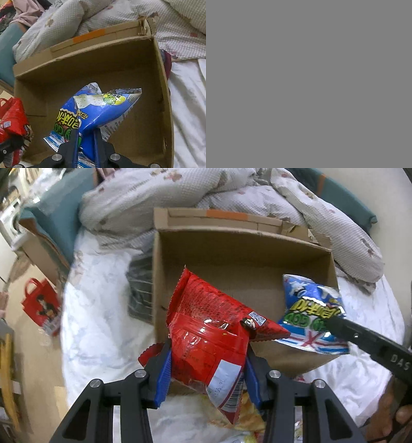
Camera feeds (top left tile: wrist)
Operator: Looking at this photo, what's the depth of the blue snack bag located at x=102, y=111 (millimeters)?
Robot: Roughly 124 mm.
Operator: What depth does the camera see the surface at x=4, y=6 at (millimeters)?
Robot: Roughly 725 mm.
Operator: Which one is closer up, the surface at x=81, y=154 or the surface at x=98, y=104?
Robot: The surface at x=81, y=154.
Operator: Please compare the surface at x=149, y=166 and the surface at x=56, y=109 and say which is nearer to the camera.
Robot: The surface at x=149, y=166.
